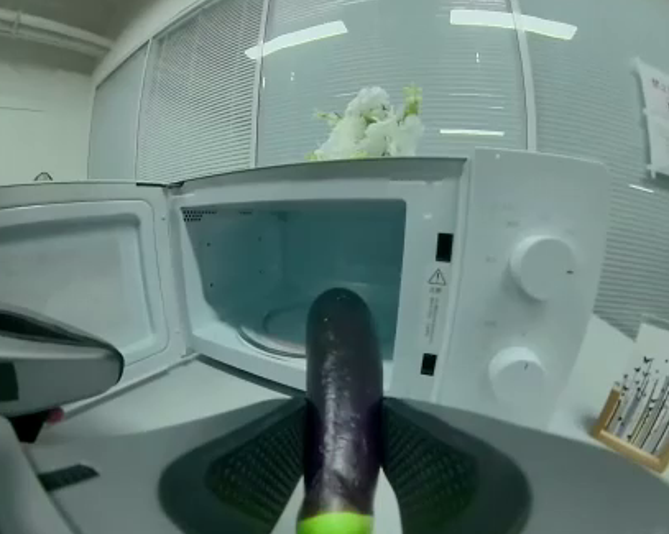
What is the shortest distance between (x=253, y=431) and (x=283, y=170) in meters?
0.21

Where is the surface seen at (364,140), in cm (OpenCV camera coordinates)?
(3.3, -14.4, 26.4)

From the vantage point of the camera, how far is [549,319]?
128 mm

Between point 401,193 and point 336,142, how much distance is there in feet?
0.46

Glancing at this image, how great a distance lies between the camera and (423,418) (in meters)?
0.08

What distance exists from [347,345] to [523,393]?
0.13m

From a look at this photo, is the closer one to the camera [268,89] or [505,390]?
[505,390]

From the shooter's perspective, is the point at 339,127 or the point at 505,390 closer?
the point at 505,390

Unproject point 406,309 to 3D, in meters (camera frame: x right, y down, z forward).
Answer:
(0.061, 0.036, 0.202)

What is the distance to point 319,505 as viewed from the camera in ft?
0.24

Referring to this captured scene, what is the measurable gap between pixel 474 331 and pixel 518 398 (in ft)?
0.20

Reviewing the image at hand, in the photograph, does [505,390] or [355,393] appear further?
[505,390]

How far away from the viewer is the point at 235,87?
3.365ft

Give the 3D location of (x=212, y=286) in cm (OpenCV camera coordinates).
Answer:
(-19.2, 3.0, 37.1)

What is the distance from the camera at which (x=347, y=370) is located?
0.353 ft

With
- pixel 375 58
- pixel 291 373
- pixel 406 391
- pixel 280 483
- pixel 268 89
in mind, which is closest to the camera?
pixel 280 483

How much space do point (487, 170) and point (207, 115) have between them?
142.6 centimetres

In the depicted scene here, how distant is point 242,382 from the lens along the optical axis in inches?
11.67

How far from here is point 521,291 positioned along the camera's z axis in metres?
0.13

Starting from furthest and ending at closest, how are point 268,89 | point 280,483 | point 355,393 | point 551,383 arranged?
point 268,89, point 551,383, point 355,393, point 280,483

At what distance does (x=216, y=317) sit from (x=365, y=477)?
0.35 m

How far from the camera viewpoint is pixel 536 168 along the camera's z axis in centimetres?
12.2

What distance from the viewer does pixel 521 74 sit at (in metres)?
0.61
